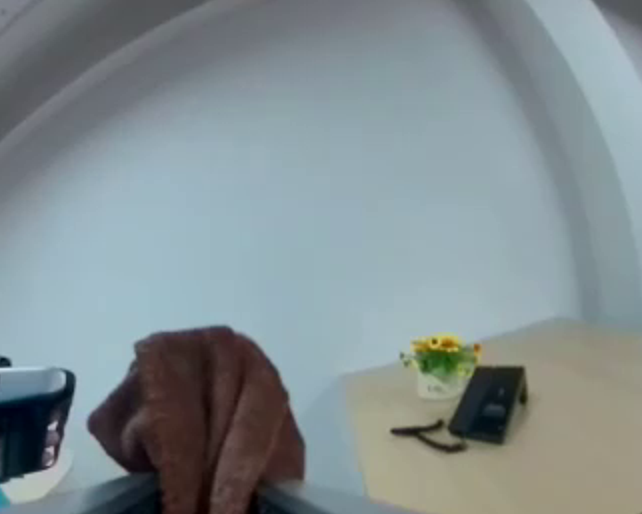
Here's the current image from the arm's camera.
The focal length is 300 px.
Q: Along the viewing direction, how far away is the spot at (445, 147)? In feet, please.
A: 4.4 ft
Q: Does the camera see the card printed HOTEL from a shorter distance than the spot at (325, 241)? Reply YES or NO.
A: There isn't a card printed HOTEL in this view.
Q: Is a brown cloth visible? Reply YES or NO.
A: YES
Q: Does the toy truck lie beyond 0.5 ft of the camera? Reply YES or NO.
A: This image doesn't seem to have a toy truck in it.
